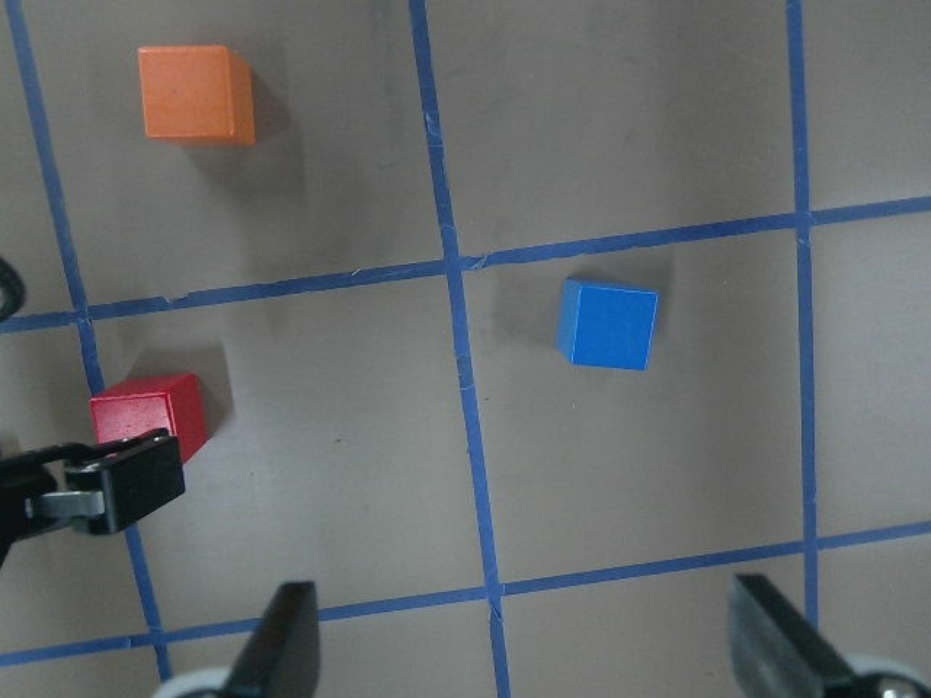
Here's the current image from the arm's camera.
**Question:** Would shifting the red block at [137, 406] a little to the right in the picture bring it closer to the blue block at [608, 319] there?
**Answer:** yes

**Question:** Taking rightward in the camera view as positive, is the sideways position of the blue block at [608, 319] minus that of the gripper positive or negative?
**Answer:** positive

